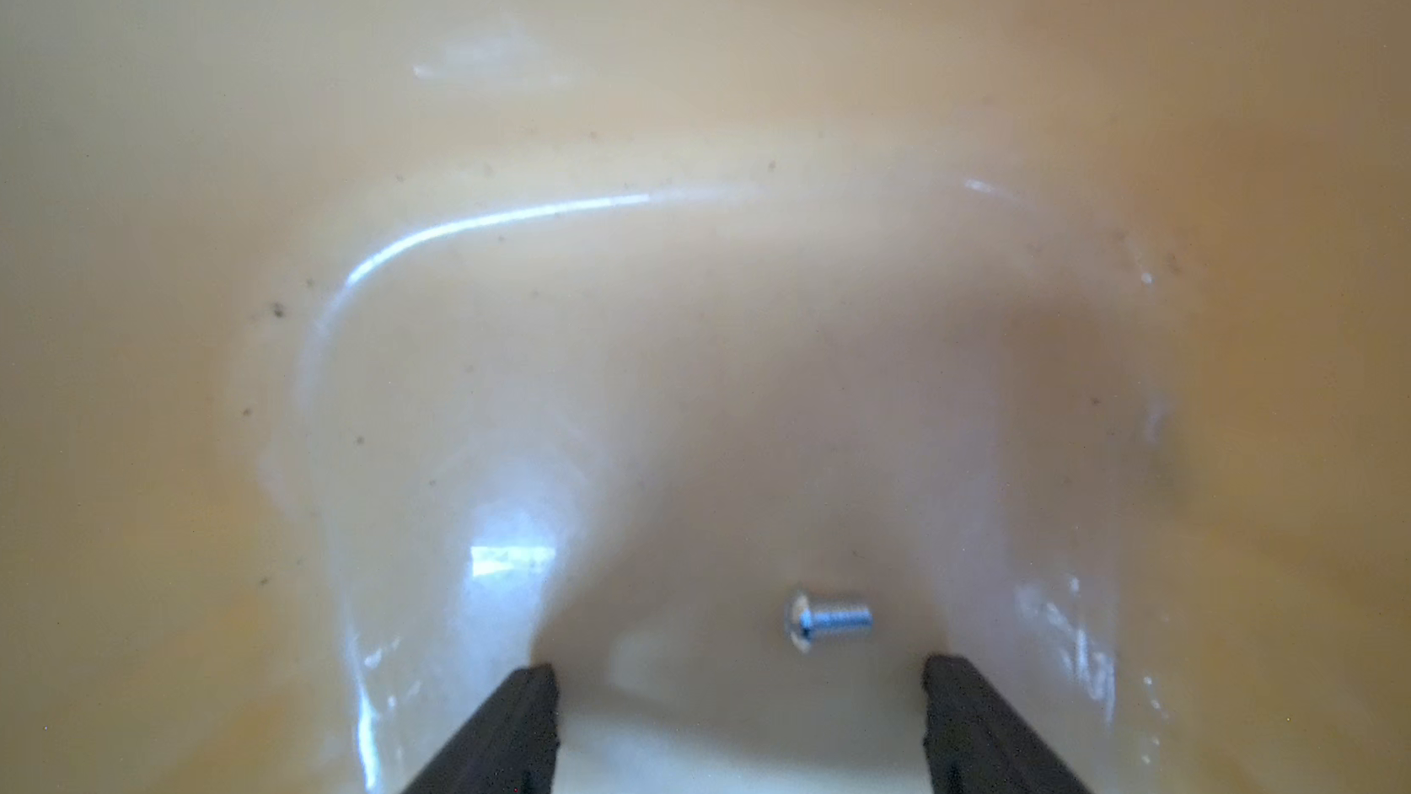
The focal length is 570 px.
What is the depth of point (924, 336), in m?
0.092
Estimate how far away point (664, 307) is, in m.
0.091
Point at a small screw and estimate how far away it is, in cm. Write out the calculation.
Position in the image: (813, 618)
Edge pixels: (785, 626), (860, 601)
Apparent span = √((860 − 785)² + (626 − 601)²) = 79 px
Actual span ≈ 1.4 cm
Depth = focal length × actual span / apparent span = 570 × 1.4 / 79 = 10.1 cm
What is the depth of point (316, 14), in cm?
8.4
